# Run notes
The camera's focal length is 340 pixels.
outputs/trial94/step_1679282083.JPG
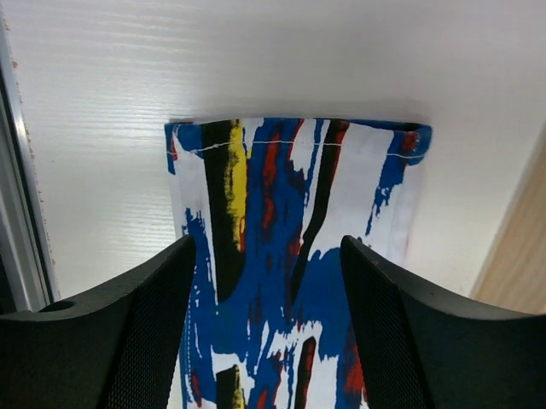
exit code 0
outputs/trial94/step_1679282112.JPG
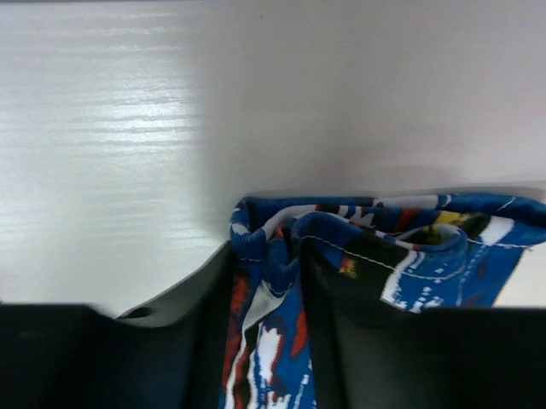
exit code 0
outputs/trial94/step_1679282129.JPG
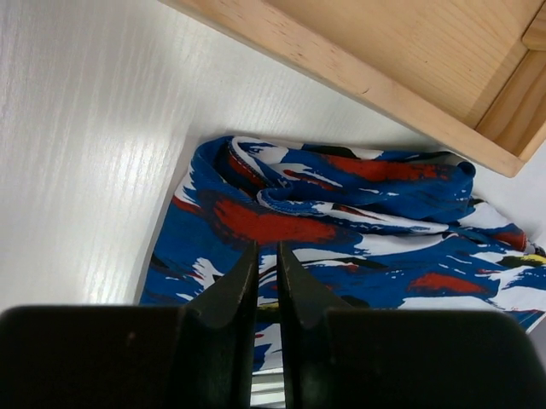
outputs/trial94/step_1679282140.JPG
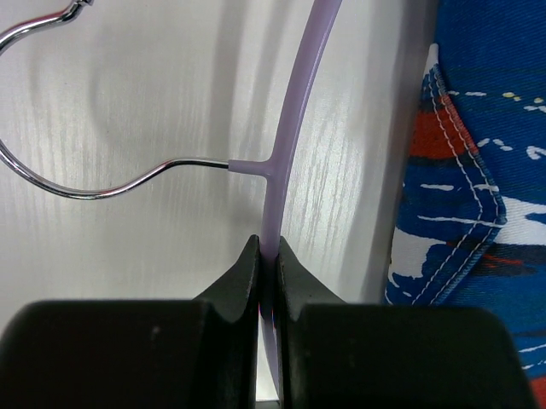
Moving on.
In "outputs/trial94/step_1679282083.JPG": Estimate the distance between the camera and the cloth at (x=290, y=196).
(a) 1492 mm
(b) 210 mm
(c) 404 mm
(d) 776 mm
(b) 210 mm
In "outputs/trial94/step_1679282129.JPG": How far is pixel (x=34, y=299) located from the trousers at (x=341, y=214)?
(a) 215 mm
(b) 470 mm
(a) 215 mm
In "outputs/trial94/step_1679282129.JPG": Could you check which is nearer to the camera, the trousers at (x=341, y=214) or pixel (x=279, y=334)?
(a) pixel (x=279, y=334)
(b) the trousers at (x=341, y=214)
(b) the trousers at (x=341, y=214)
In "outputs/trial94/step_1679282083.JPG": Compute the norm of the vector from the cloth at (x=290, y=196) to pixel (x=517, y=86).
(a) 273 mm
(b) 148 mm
(b) 148 mm
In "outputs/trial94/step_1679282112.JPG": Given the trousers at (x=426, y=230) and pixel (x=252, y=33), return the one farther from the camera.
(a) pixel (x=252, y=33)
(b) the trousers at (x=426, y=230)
(b) the trousers at (x=426, y=230)
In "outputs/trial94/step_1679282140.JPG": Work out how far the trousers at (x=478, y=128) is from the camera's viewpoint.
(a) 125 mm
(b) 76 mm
(a) 125 mm
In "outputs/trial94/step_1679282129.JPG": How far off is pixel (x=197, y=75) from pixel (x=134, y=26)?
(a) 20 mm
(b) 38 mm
(b) 38 mm
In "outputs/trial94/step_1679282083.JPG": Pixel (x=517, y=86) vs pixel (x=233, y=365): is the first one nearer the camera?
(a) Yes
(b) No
(a) Yes
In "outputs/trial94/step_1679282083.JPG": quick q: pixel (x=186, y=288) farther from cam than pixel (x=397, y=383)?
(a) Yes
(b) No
(a) Yes
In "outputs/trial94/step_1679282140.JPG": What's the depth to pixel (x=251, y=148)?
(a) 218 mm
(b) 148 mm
(b) 148 mm
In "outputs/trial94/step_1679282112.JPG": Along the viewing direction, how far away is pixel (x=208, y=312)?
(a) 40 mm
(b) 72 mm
(b) 72 mm
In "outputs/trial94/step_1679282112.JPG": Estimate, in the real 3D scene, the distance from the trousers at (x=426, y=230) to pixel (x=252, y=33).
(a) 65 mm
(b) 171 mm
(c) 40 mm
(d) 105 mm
(d) 105 mm
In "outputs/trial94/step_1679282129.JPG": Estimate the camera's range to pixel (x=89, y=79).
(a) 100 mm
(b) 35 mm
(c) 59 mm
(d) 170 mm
(d) 170 mm
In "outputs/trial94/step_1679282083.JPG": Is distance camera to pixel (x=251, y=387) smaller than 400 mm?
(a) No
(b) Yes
(b) Yes
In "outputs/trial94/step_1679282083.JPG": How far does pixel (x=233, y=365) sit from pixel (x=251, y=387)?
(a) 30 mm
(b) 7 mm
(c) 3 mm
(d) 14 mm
(a) 30 mm
